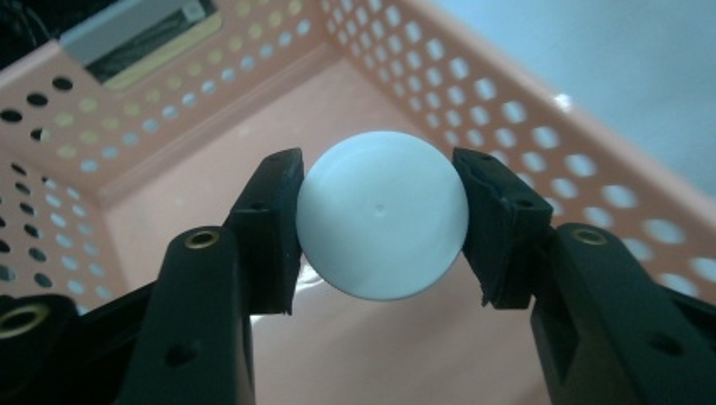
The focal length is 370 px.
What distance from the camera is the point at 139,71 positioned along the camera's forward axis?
0.210 m

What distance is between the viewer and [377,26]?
188 mm

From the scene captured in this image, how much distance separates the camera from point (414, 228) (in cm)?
7.6

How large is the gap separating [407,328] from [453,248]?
0.108 m

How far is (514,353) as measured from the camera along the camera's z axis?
0.526ft

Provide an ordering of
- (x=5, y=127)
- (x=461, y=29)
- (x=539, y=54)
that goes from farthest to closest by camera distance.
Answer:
(x=539, y=54), (x=5, y=127), (x=461, y=29)

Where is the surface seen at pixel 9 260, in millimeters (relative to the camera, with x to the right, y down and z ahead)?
(-153, 25, 160)

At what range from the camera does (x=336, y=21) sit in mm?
228

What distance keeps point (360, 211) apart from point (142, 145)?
0.217 metres

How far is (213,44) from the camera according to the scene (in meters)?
0.221

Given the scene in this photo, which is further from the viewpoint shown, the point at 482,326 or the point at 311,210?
the point at 482,326

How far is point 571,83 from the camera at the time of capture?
0.703 ft

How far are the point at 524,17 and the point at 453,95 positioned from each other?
0.414 ft

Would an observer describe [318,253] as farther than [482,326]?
No

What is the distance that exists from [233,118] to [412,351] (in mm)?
185

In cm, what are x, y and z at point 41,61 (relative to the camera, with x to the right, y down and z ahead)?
(-16.1, -7.2, 18.5)

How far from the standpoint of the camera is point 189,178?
0.236 m

